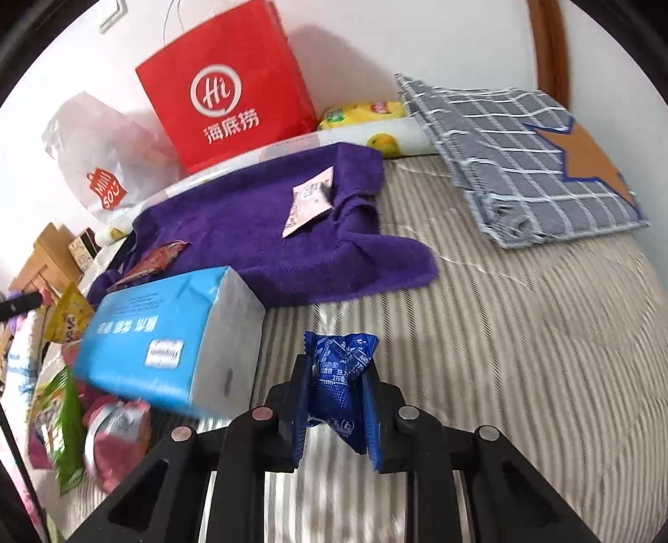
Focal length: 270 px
[request] Give me the range from the camera to pixel (555, 209). (in mm) Roughly is fine.
[reply] 164mm
[request] Estimate depth: the pale pink packet located at (309, 201). (in mm) Roughly is fine.
[reply] 239mm
[request] How far apart are the pale pink packet located at (309, 201) and the blue tissue pack located at (174, 331) in real space, point to point in mm? Roughly is fine.
[reply] 164mm
[request] Determine whether the blue tissue pack located at (174, 331) or the purple towel located at (251, 227) is closer to the camera.
[reply] the blue tissue pack
[request] Which sits in front relative to the camera, the folded grey checked cloth located at (524, 158) or the blue snack packet located at (340, 384)?
[reply] the blue snack packet
[request] How far is pixel (523, 213) beyond pixel (128, 315) as seen from the camera in mm? Roughly is fine.
[reply] 26mm
